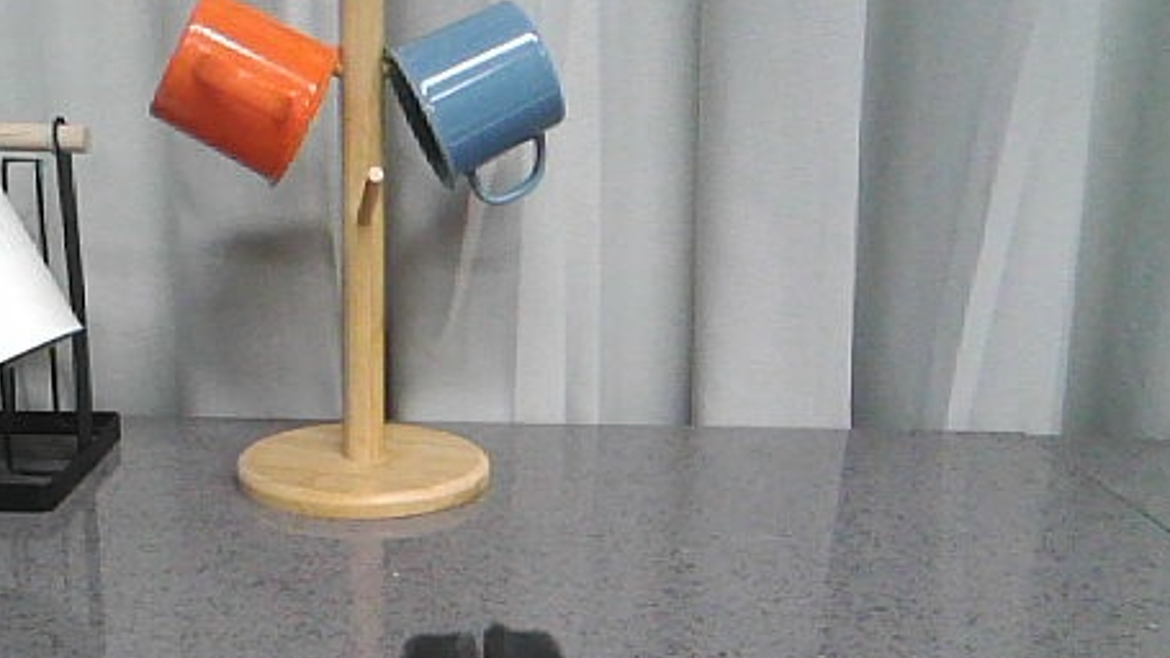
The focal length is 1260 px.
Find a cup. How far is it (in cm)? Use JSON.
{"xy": [245, 78], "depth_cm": 59.5}
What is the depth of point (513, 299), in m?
0.770
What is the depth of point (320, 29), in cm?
73.3
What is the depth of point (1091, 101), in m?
0.720
